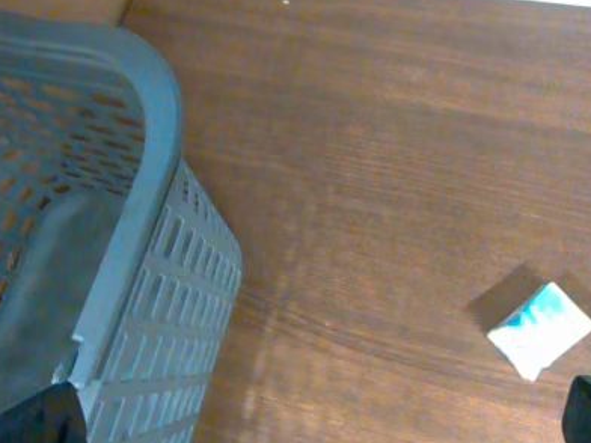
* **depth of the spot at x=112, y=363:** 0.24 m
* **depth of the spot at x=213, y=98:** 0.58 m
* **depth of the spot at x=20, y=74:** 0.32 m
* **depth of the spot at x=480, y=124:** 0.51 m
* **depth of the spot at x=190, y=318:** 0.36 m
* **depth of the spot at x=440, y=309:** 0.46 m
